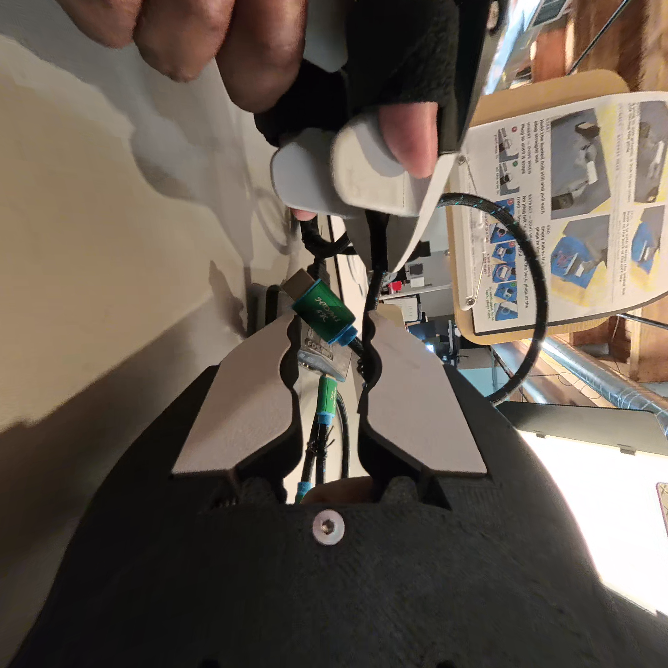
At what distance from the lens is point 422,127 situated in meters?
0.094

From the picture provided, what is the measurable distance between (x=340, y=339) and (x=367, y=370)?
1.37 inches

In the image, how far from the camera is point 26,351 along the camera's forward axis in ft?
0.246

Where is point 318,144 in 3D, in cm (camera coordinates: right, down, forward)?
(-0.7, -8.3, 12.2)

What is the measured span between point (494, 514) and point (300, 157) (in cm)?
13.7

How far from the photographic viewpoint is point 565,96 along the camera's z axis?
1.188ft

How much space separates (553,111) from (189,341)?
0.509 m

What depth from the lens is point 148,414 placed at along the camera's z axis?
0.344 ft

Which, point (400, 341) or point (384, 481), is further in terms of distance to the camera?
point (400, 341)

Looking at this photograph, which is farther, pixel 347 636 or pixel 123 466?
pixel 123 466

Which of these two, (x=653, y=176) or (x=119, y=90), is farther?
(x=653, y=176)

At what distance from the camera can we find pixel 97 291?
3.64 inches

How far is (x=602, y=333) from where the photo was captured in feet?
11.986

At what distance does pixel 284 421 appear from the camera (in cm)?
7.4

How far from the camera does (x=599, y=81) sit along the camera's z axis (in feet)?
1.176

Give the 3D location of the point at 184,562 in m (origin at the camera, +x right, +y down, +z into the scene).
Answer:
(-0.024, 0.037, 0.046)

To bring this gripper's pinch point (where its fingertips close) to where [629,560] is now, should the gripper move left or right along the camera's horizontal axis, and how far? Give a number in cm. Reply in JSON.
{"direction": "right", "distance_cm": 40.4}

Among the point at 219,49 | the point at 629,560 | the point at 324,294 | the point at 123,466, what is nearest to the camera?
the point at 123,466

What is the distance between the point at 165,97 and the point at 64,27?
37 millimetres

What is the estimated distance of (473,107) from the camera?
104 millimetres

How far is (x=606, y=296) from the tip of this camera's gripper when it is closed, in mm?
484

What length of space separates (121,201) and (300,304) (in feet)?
0.252

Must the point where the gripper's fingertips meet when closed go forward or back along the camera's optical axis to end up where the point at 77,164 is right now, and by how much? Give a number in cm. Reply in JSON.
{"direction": "back", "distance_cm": 5.4}

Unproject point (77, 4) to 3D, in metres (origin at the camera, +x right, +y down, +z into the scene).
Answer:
(-0.061, -0.079, 0.067)

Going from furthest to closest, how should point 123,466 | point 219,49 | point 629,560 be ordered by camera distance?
point 629,560
point 219,49
point 123,466

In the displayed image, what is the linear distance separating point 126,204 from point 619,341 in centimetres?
489.6

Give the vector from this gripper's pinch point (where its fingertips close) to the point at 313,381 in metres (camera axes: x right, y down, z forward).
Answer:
(-0.017, 0.050, 0.105)
